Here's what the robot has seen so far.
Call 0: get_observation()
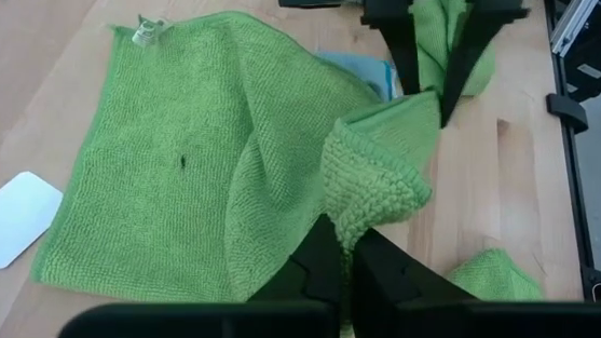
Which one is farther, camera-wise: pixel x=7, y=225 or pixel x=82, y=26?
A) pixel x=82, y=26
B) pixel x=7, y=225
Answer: A) pixel x=82, y=26
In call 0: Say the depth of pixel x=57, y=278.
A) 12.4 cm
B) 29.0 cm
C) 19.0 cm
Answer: C) 19.0 cm
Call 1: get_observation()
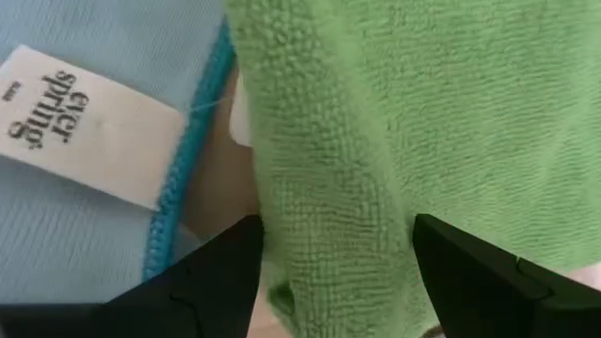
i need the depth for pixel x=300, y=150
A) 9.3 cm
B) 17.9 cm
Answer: A) 9.3 cm
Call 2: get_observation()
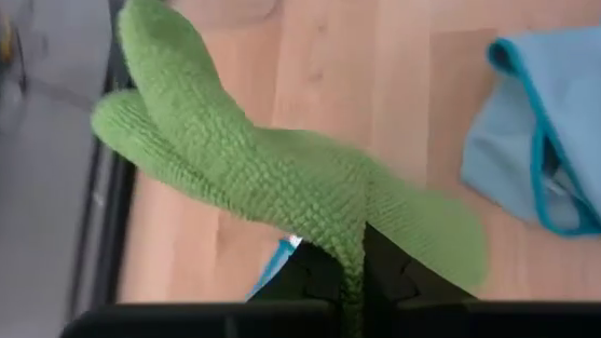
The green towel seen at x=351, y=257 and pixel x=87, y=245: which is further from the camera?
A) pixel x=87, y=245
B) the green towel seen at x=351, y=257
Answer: A) pixel x=87, y=245
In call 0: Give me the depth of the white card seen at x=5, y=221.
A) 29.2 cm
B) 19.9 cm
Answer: B) 19.9 cm
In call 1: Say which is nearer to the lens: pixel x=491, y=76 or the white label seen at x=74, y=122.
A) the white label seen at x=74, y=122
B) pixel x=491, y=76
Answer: A) the white label seen at x=74, y=122
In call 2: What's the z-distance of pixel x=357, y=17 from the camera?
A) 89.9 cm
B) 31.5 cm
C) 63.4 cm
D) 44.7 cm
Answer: B) 31.5 cm
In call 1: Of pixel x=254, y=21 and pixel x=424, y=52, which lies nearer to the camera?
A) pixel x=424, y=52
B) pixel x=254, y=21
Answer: B) pixel x=254, y=21
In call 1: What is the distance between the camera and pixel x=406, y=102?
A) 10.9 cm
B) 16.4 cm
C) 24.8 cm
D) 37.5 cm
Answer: A) 10.9 cm
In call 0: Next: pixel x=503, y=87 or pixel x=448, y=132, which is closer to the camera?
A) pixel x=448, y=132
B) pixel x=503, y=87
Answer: A) pixel x=448, y=132
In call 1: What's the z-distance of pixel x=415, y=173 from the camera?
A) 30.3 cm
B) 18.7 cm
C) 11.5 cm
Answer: C) 11.5 cm
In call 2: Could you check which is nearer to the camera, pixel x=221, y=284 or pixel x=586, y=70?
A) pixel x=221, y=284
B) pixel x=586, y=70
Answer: B) pixel x=586, y=70
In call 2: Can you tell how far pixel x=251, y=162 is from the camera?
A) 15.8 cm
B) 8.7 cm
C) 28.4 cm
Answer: B) 8.7 cm
